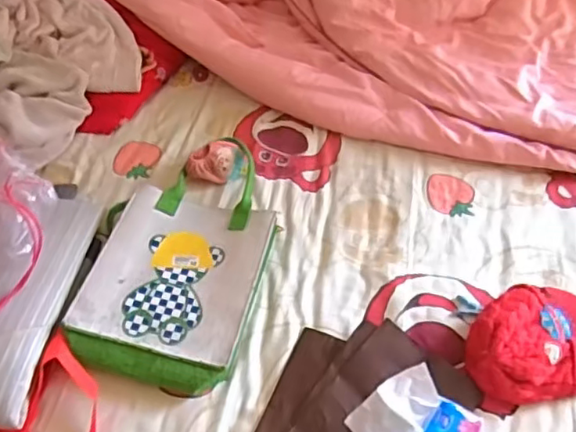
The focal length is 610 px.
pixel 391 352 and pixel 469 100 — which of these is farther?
pixel 469 100

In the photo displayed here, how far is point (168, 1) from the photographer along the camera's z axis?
4.223ft

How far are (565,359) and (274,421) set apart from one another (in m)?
0.422

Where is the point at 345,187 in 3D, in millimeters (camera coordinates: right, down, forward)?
(105, -52, 1107)

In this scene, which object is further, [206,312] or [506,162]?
[506,162]

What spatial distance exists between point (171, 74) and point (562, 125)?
77.9 centimetres

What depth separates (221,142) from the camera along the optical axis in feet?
3.643

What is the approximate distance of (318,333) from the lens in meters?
0.913

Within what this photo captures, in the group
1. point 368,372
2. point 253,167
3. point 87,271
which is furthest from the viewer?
point 253,167

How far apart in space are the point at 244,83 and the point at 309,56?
0.158m

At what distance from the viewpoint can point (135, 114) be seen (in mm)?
1203

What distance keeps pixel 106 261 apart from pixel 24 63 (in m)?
0.486

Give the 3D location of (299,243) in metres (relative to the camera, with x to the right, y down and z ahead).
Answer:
(0.019, 0.046, 1.031)

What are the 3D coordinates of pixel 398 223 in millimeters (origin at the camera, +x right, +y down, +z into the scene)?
(192, 13, 1048)

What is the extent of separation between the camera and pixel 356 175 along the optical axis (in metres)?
1.123

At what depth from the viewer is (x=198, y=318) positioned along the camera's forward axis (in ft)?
2.999

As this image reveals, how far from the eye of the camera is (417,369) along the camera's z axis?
77.5cm

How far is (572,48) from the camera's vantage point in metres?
1.276

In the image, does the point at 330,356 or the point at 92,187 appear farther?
the point at 92,187

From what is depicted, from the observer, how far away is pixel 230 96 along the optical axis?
49.07 inches

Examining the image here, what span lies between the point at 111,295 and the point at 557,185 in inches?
31.54

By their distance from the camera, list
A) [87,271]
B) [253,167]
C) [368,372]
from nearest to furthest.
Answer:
[368,372]
[87,271]
[253,167]

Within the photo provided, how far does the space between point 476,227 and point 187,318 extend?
0.517 metres
